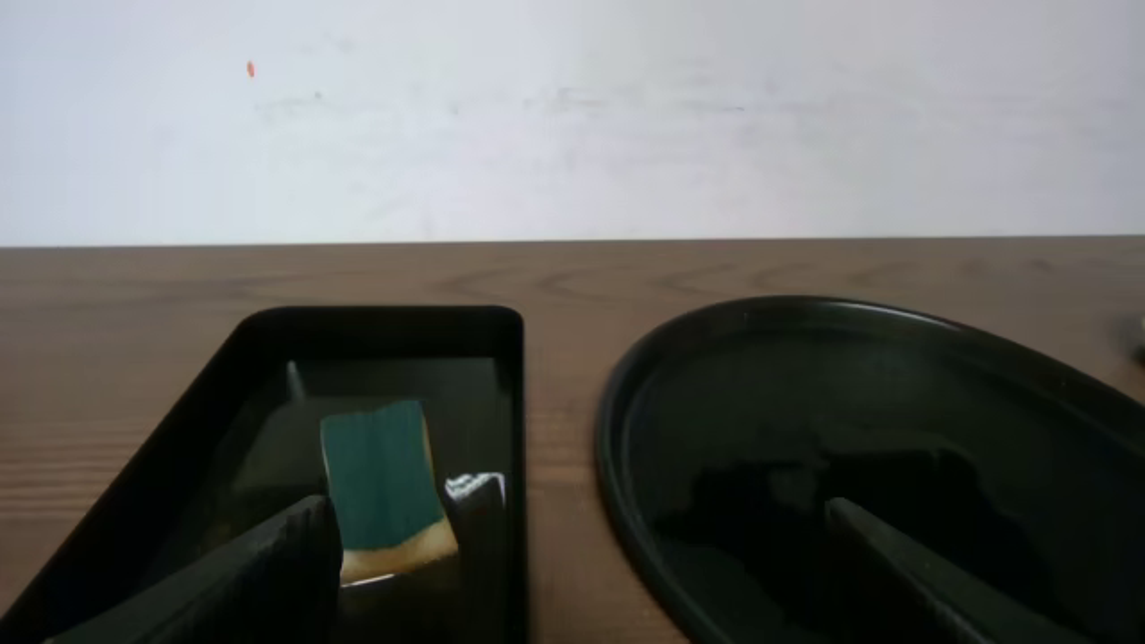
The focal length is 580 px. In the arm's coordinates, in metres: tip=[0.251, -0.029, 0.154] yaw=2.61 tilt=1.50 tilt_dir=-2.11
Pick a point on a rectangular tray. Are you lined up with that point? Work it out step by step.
Rectangular tray: at (312, 364)
Spot straight below the gripper: below the picture
Gap right in the picture ≈ -0.179 m
Gap up in the picture ≈ 0.275 m
Picture right, in the arm's axes = (cos(yaw), sin(yaw)) = (cos(2.61), sin(2.61)) = (-0.862, 0.507)
Picture up, in the arm's axes = (-sin(yaw), cos(yaw)) = (-0.507, -0.862)
Move = gap right × picture right + gap up × picture up = -0.179 × (-0.862, 0.507) + 0.275 × (-0.507, -0.862) = (0.015, -0.328) m
Goal = tip + move = (0.251, -0.029) + (0.015, -0.328) = (0.266, -0.357) m
Length of the move = √(0.015² + (-0.328)²) = 0.328 m
Lined up (within 0.02 m)? 0.328 ≥ 0.02, so no
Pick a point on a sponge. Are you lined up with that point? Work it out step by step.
Sponge: at (396, 528)
Spot straight below the gripper: below the picture
Gap right in the picture ≈ -0.078 m
Gap up in the picture ≈ 0.126 m
Picture right, in the arm's axes = (cos(yaw), sin(yaw)) = (cos(2.61), sin(2.61)) = (-0.862, 0.507)
Picture up, in the arm's axes = (-sin(yaw), cos(yaw)) = (-0.507, -0.862)
Move = gap right × picture right + gap up × picture up = -0.078 × (-0.862, 0.507) + 0.126 × (-0.507, -0.862) = (0.003, -0.148) m
Goal = tip + move = (0.251, -0.029) + (0.003, -0.148) = (0.254, -0.177) m
Length of the move = √(0.003² + (-0.148)²) = 0.148 m
Lined up (within 0.02 m)? 0.148 ≥ 0.02, so no
